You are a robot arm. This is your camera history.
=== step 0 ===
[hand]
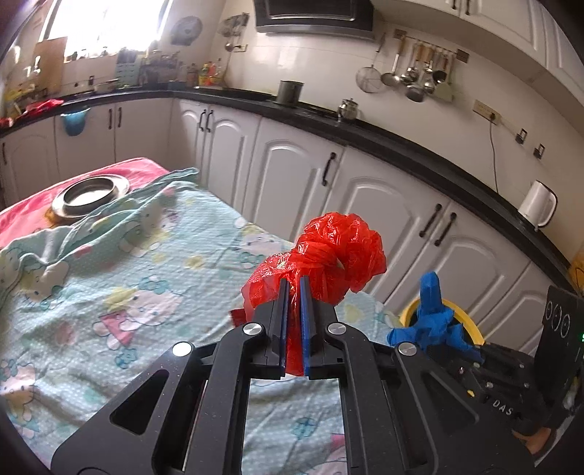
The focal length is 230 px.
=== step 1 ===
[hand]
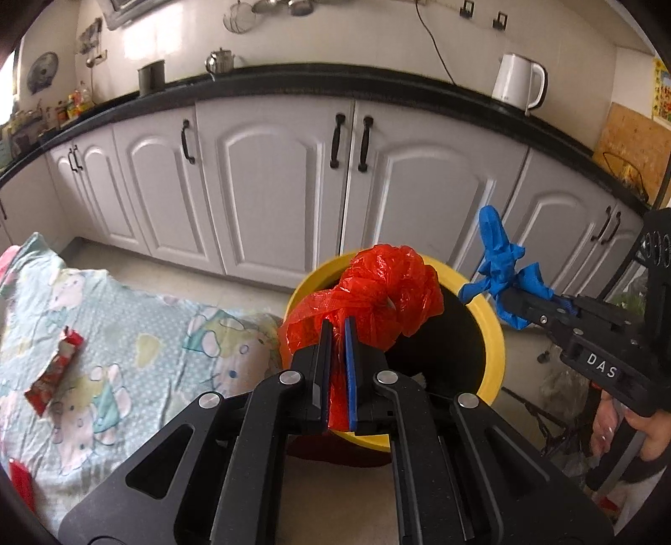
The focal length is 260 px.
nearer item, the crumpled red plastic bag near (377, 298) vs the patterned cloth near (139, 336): the crumpled red plastic bag
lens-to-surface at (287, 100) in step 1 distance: 457 mm
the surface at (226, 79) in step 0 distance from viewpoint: 1557 mm
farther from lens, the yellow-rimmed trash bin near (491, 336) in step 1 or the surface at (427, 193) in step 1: the surface at (427, 193) in step 1
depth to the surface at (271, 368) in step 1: 214 mm
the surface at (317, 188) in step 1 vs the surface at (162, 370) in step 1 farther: the surface at (317, 188) in step 1
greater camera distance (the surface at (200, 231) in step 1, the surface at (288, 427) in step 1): the surface at (200, 231) in step 1
